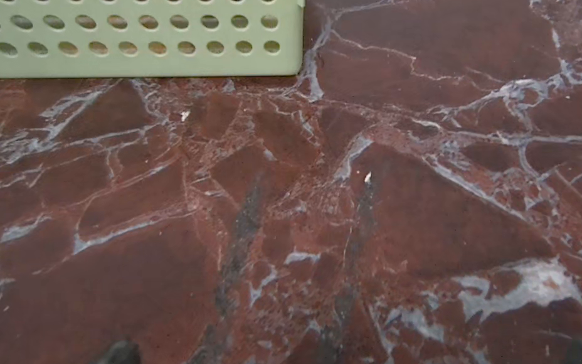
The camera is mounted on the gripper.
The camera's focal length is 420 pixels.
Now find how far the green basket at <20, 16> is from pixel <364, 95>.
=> about 0.179 meters
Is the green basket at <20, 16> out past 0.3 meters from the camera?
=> no
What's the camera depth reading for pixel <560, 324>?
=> about 0.166 meters
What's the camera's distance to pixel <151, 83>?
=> about 0.248 meters
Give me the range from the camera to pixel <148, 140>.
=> about 0.225 meters
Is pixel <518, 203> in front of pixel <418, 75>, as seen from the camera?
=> yes
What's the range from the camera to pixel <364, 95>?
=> about 0.237 meters
